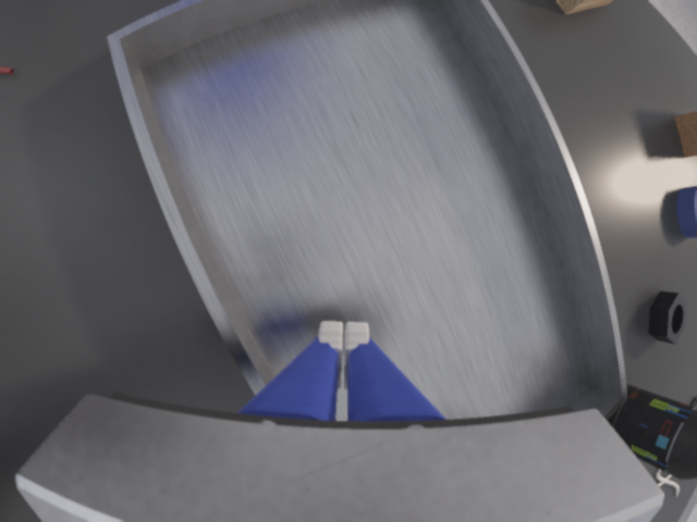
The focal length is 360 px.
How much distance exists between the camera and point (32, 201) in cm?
13.5

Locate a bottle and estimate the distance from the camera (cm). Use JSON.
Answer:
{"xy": [659, 432], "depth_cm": 15.5}

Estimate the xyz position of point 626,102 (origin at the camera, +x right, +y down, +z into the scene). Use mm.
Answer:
(231, -132, 212)

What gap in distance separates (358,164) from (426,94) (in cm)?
5.6

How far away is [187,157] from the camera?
0.491 ft

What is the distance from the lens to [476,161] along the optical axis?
0.584ft

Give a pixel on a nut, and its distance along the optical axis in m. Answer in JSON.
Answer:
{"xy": [663, 317], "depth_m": 0.204}

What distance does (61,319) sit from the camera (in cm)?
14.0

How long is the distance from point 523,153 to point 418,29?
9.3cm

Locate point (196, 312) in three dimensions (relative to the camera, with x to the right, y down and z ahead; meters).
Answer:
(-0.071, 0.024, 0.155)

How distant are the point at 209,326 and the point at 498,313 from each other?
149 millimetres

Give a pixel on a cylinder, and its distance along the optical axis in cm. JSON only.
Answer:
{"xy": [687, 211], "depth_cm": 21.5}

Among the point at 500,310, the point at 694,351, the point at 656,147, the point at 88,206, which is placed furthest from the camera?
the point at 694,351

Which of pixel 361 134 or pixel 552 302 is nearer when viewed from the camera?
pixel 361 134

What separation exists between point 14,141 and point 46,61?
2.00 inches

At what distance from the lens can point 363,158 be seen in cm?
16.6

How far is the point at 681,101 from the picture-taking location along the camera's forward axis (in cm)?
23.7

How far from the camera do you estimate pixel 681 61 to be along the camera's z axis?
0.797ft

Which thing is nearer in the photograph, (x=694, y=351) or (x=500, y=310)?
(x=500, y=310)

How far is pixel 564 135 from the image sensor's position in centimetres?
19.5

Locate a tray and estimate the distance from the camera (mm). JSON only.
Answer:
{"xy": [376, 195], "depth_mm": 167}
